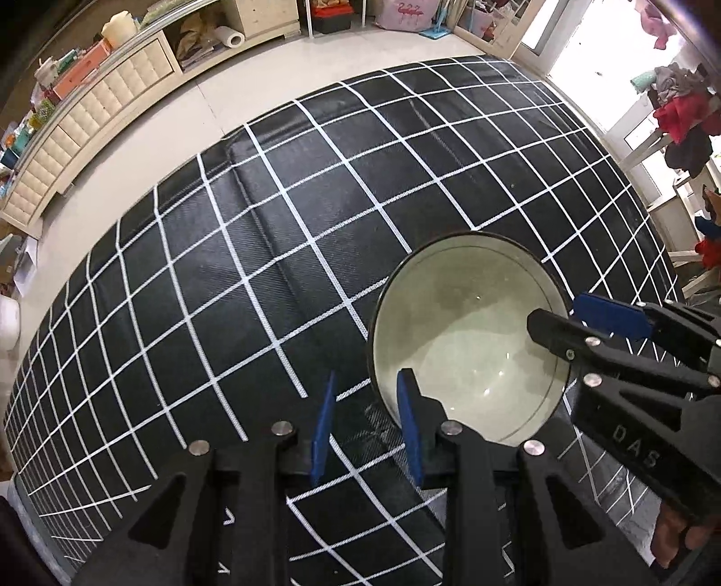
Question: the depth at the white grid at (x=253, y=253)?
Answer: 17.7 cm

Question: Quick one: depth of the surface at (x=388, y=99)?
Answer: 20.8 cm

Question: Give me the depth of the surface at (x=484, y=330).
Answer: 15.7 cm

Question: How long would a straight line from the surface at (x=396, y=129) to the white grid at (x=253, y=253) be?
Answer: 15.5 cm

